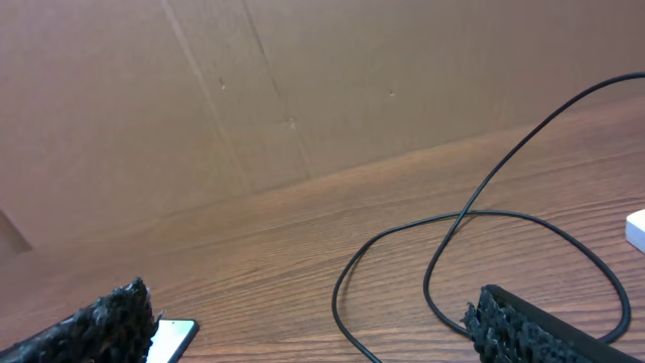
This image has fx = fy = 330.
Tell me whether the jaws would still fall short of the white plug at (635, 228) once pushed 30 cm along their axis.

No

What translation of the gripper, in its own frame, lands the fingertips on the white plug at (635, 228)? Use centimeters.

27 right, 8 down, 16 forward

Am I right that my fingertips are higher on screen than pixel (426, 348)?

Yes

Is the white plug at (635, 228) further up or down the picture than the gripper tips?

Up

